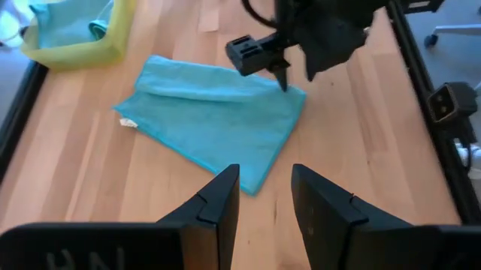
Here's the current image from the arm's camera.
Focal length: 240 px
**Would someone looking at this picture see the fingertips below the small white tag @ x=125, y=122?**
yes

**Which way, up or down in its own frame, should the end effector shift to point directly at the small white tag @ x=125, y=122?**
down

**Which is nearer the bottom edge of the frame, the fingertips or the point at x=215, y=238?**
the point at x=215, y=238

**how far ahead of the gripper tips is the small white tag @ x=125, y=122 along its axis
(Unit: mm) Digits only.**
323

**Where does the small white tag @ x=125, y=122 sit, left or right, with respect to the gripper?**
left

